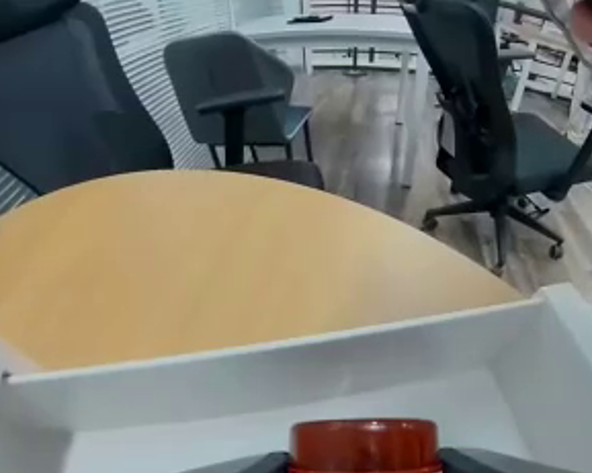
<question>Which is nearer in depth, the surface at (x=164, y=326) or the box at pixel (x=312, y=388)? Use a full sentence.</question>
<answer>Comparing the surface at (x=164, y=326) with the box at pixel (x=312, y=388), the nearer to the camera is the box at pixel (x=312, y=388).</answer>
